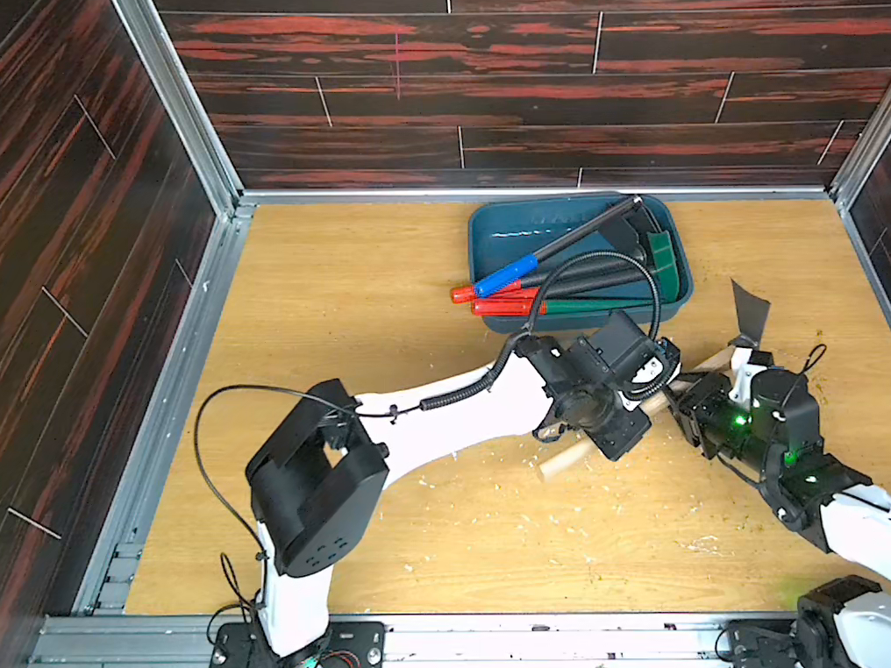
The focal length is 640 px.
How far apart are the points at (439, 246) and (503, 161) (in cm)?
20.4
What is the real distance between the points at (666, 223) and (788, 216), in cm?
27.5
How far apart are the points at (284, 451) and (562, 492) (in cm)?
48.8
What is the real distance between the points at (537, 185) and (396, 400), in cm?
82.0
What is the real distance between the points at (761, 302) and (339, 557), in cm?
57.8
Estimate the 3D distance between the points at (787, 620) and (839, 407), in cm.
32.4
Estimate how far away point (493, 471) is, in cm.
89.6
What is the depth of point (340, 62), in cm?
102.6
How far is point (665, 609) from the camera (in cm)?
78.9
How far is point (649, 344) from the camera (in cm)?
66.5
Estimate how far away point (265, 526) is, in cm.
49.5
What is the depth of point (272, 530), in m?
0.484
